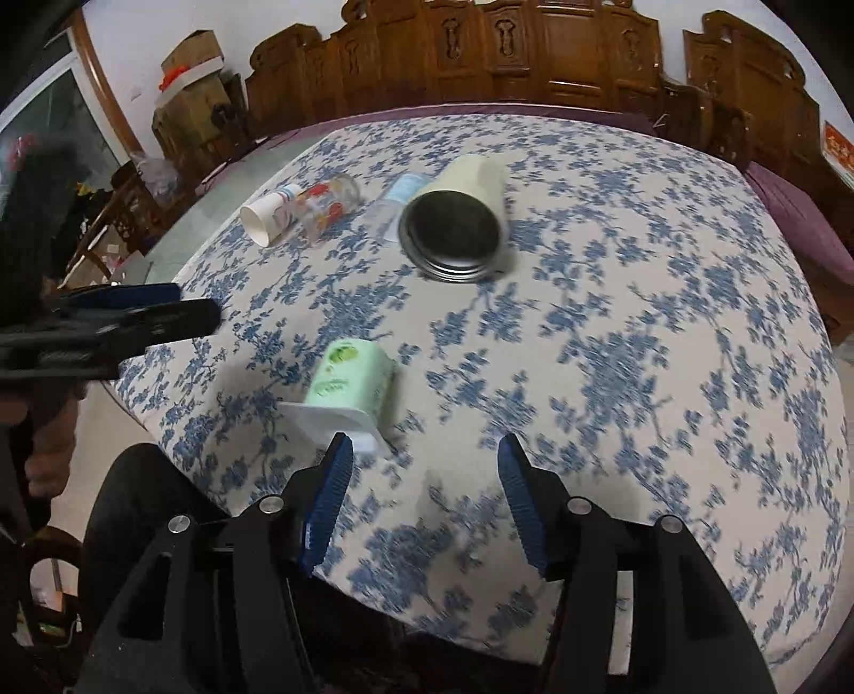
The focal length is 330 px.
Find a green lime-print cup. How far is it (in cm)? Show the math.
Location: (354, 372)
Edge pixels: (318, 367), (388, 387)
Size in the image = sqrt((388 - 318)^2 + (387 - 367)^2) = 73 px
True size ≈ 4.7 cm
Distance = focal length * true size / size in the image = 330 * 4.7 / 73 = 21.2 cm
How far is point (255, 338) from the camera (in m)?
0.30
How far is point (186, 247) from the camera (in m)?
0.53
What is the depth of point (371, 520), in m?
0.19
